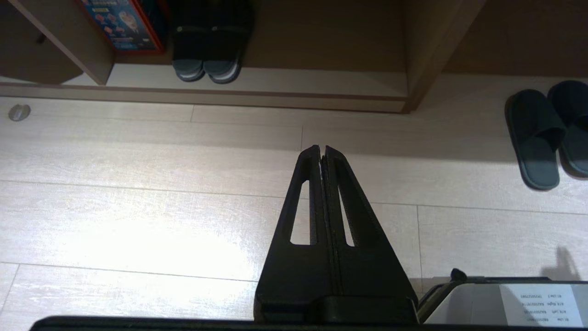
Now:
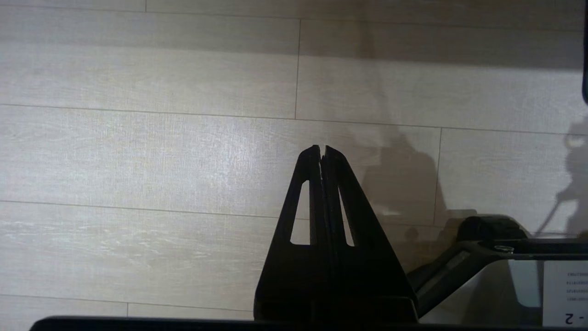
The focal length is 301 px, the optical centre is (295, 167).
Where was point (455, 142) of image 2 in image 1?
[430, 217]
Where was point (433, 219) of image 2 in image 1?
[422, 285]
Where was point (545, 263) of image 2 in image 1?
[500, 286]
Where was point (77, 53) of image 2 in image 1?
[134, 148]
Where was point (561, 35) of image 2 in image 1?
[494, 139]
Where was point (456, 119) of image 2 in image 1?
[428, 198]
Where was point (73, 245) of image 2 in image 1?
[90, 309]
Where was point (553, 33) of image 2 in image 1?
[488, 137]
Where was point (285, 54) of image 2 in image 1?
[291, 151]
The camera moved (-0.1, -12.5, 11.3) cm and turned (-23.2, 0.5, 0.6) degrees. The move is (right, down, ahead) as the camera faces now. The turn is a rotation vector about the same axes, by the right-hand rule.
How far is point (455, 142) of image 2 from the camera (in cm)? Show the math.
In image 1: (430, 217)
Lens distortion: small
With the camera's turn undone = (430, 217) rotated by (23.2, -0.5, -0.6) degrees = (429, 92)
Disparity in y = 92 - 142 = -50 px
Pixels from centre = 92 - 167 = -75 px
Depth = (focal length * move down - pixels from centre * move ahead) / disparity = (301 * (-12.5) - (-75) * 11.3) / (-50) = (-3762.5 - (-847.5)) / (-50) = -2915 / (-50) = 58.3 cm
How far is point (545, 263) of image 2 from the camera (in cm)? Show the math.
In image 1: (500, 286)
Lens distortion: small
With the camera's turn undone = (500, 286) rotated by (23.2, -0.5, -0.6) degrees = (483, 156)
Disparity in y = 156 - 263 = -107 px
Pixels from centre = 156 - 167 = -11 px
Depth = (focal length * move down - pixels from centre * move ahead) / disparity = (301 * (-12.5) - (-11) * 11.3) / (-107) = (-3762.5 - (-124.3)) / (-107) = -3638.2 / (-107) = 34.0 cm
